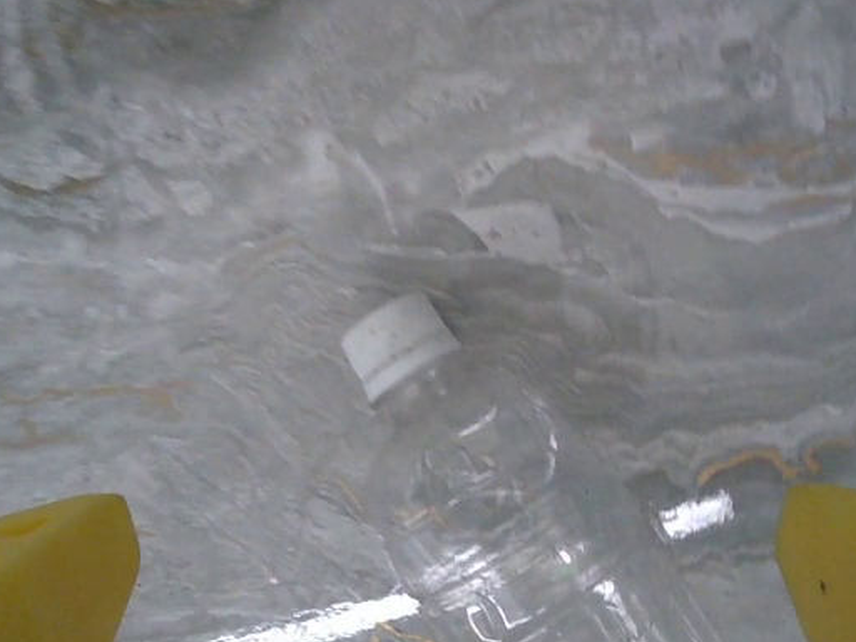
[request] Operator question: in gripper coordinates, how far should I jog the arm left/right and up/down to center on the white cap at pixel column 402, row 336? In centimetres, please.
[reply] Left by 1.4 centimetres, down by 2.1 centimetres.
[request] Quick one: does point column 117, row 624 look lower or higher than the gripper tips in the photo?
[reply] Lower.
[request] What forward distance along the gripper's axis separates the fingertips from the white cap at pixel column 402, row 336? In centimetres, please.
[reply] About 8.8 centimetres.
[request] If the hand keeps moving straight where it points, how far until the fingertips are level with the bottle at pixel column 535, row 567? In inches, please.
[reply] About 3.3 inches.
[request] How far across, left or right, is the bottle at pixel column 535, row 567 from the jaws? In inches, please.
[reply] Right by 1.1 inches.
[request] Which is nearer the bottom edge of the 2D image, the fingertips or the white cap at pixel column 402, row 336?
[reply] The fingertips.
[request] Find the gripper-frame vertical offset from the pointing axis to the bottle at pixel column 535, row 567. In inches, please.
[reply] Down by 4.2 inches.
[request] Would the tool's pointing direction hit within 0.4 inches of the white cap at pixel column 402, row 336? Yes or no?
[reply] No.
